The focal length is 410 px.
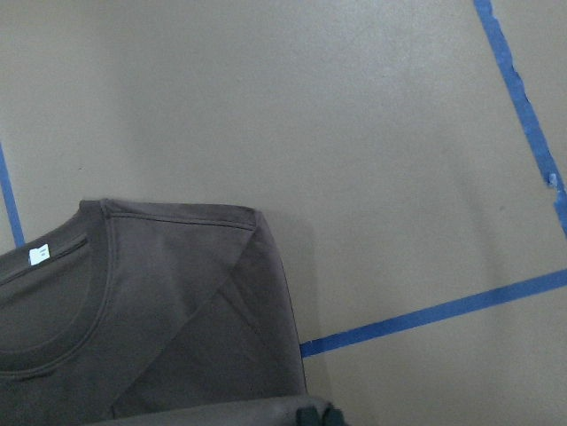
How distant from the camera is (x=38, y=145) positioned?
0.348 metres

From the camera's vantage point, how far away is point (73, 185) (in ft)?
1.108

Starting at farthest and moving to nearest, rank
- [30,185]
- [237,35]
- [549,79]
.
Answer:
[30,185] → [237,35] → [549,79]

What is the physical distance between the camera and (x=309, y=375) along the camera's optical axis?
0.943ft

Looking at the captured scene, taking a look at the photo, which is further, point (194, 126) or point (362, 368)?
point (194, 126)

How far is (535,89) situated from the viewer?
265 millimetres

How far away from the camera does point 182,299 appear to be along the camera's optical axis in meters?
0.304

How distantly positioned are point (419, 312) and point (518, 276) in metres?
0.066

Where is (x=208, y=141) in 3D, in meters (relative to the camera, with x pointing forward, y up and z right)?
(0.313, 0.054, -0.058)

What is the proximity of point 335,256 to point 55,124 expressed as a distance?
0.258m

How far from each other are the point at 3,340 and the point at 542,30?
0.472 metres

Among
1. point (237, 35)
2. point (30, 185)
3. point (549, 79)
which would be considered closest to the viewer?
point (549, 79)

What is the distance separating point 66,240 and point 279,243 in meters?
0.178

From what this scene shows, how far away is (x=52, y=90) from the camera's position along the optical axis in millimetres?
347

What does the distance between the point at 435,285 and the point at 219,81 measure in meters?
0.216

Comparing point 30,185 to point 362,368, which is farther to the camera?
point 30,185

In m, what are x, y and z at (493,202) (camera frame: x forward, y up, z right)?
(0.268, 0.006, 0.136)

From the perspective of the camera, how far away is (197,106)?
31.7 cm

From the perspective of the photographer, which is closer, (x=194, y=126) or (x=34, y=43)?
(x=194, y=126)

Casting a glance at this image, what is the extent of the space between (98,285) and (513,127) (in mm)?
324

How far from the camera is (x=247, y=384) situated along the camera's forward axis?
29.5 centimetres

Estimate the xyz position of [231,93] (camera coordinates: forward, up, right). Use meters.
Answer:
(0.311, 0.090, -0.040)

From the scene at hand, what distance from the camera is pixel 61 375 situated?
1.083 feet
